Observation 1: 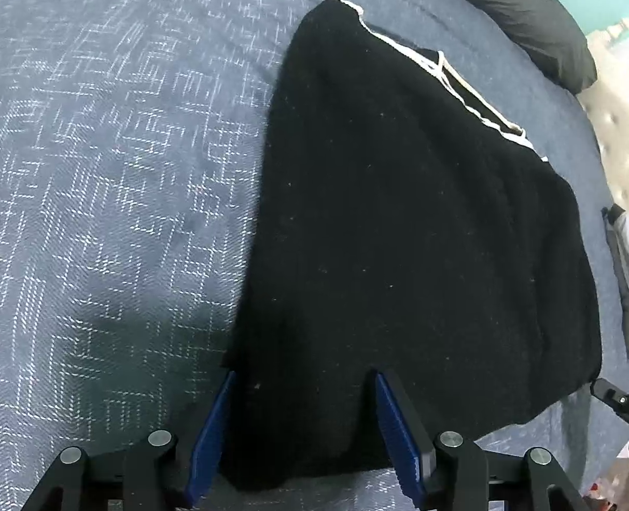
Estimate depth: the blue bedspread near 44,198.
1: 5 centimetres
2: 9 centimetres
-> 2
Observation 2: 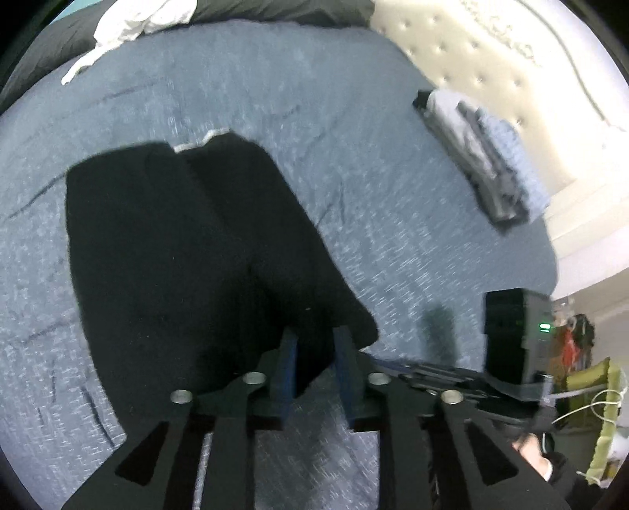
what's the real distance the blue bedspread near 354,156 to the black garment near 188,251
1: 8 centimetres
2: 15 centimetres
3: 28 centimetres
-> 3
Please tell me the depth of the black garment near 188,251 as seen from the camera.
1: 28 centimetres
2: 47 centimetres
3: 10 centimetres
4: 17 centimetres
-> 4
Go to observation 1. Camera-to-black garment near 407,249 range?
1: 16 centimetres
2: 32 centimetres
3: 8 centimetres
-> 1
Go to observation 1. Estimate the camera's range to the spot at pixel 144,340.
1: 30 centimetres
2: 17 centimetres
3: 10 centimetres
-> 3
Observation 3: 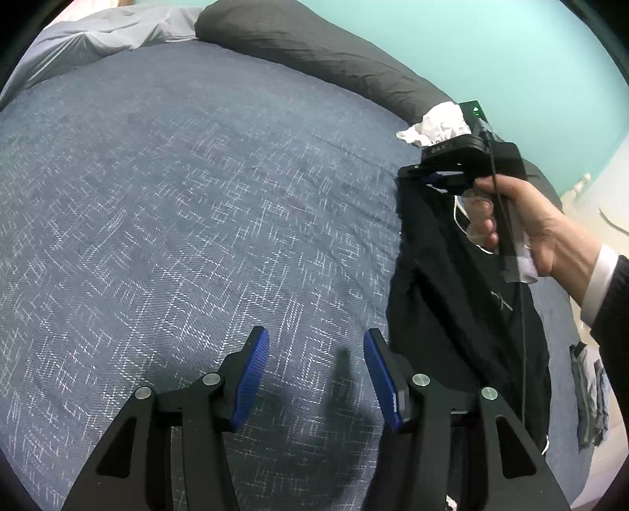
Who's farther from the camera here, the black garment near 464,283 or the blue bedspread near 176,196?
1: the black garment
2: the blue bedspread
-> 1
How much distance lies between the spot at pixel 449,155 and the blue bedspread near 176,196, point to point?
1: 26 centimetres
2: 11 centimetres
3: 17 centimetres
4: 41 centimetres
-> 1
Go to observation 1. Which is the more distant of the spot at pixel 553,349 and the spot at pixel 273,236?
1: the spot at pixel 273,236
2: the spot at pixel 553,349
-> 2
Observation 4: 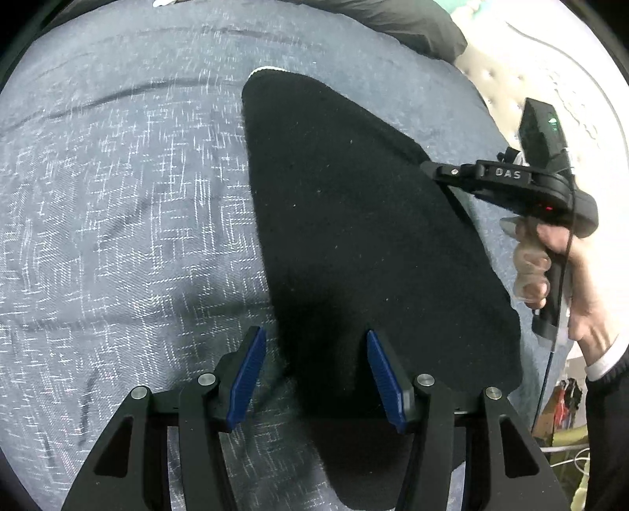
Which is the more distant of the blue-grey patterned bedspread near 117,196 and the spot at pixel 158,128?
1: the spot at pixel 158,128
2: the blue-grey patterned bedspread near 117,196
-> 1
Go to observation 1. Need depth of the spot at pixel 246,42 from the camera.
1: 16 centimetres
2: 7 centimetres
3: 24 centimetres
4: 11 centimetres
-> 1
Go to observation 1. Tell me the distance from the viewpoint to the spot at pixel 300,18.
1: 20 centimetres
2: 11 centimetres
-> 1
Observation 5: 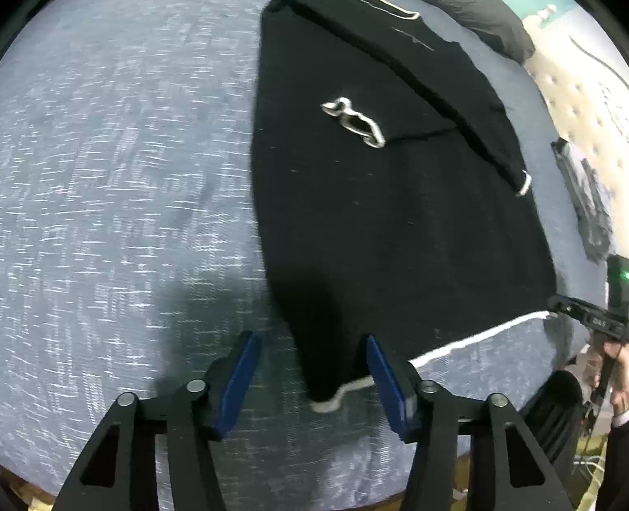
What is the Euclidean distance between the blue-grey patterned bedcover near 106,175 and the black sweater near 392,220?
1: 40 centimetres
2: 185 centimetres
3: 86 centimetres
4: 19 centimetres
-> 4
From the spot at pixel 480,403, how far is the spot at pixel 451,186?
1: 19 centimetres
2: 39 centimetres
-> 1
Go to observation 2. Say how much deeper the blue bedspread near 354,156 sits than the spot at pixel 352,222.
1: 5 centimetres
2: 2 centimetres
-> 1
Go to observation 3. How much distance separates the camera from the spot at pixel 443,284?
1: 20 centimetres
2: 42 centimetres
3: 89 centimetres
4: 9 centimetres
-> 1
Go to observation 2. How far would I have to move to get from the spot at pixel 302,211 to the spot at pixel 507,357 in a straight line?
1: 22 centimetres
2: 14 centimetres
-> 1
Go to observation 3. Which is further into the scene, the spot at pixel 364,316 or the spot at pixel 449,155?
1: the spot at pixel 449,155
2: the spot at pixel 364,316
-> 1
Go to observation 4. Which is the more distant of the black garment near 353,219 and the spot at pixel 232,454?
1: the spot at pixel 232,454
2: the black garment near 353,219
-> 2
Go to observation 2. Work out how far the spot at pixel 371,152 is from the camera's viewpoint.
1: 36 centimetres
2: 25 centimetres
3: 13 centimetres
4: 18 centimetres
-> 1
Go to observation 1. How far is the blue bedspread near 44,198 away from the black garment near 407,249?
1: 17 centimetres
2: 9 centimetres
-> 1
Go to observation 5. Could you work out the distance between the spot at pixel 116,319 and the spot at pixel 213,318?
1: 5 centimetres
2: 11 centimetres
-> 1
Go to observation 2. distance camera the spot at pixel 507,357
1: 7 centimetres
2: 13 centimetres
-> 2
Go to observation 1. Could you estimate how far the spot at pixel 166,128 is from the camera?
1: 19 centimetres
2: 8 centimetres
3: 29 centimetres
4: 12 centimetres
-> 4
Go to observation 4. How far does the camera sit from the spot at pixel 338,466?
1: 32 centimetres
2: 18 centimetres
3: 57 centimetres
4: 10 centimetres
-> 4
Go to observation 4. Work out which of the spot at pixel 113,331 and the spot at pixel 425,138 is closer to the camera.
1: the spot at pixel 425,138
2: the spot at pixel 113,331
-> 2
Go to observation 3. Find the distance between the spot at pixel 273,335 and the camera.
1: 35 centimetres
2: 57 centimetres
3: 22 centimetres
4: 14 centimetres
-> 4
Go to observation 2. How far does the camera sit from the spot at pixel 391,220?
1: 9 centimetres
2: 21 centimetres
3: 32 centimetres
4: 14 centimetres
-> 3
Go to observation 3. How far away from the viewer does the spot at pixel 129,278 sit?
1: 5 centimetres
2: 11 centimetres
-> 2
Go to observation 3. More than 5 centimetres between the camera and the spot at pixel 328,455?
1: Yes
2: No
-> 1
